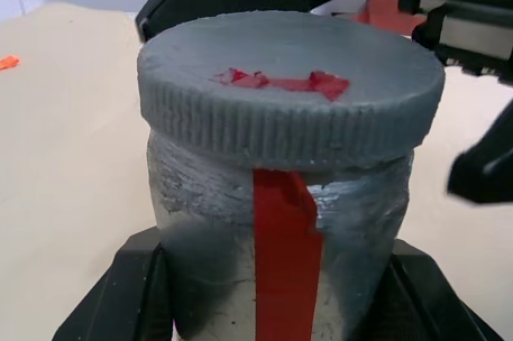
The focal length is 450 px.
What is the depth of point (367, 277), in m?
0.070
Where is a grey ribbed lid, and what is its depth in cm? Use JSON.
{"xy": [269, 128], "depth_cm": 5.5}
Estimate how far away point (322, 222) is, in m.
0.061
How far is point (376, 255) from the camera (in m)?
0.068
